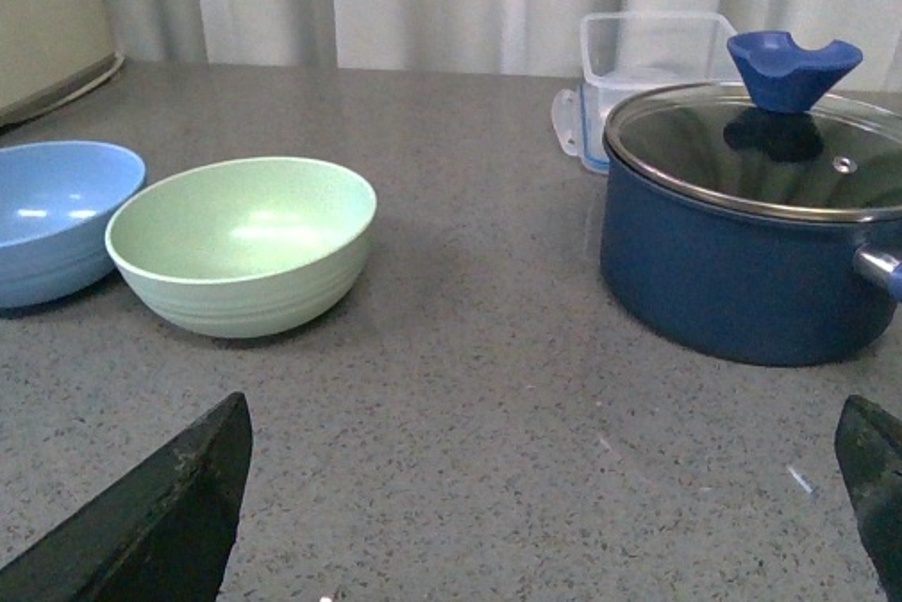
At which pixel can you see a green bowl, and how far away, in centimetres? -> (243, 243), 42.4 centimeters
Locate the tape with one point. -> I don't see the tape anywhere in the frame.
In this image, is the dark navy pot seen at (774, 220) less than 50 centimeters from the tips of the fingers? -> yes
